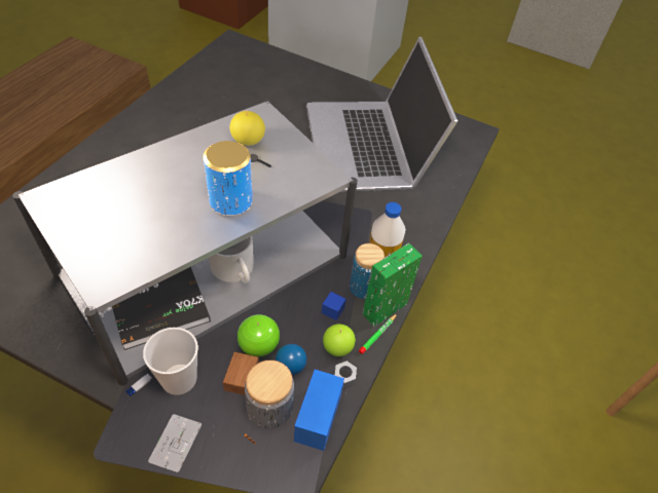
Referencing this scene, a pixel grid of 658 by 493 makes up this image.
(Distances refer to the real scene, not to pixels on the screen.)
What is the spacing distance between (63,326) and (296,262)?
45.8cm

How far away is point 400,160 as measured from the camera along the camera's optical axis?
1432mm

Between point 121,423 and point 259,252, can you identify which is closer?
point 121,423

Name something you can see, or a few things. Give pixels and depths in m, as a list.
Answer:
- can [228, 178]: 0.909 m
- pencil [376, 335]: 1.104 m
- block [318, 410]: 0.936 m
- ball [292, 357]: 1.010 m

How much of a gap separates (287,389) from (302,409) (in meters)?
0.050

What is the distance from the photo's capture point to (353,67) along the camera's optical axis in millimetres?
2674

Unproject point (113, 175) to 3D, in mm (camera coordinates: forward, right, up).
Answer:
(1024, -381, 127)

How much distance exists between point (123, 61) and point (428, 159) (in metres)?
1.441

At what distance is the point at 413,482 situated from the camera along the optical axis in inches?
61.75

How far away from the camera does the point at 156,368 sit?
3.260ft

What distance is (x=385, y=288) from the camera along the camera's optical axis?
1.027m

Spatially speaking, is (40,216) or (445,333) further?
(445,333)

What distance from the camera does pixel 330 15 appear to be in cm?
254.3

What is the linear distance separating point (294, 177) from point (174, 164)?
0.220m

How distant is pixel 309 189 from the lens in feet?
3.399

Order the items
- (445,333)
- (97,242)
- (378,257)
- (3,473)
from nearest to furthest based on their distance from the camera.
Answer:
(97,242) < (378,257) < (3,473) < (445,333)

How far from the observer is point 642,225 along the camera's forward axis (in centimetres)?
227.8

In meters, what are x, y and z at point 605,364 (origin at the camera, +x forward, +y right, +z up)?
(1.848, 0.925, -0.395)
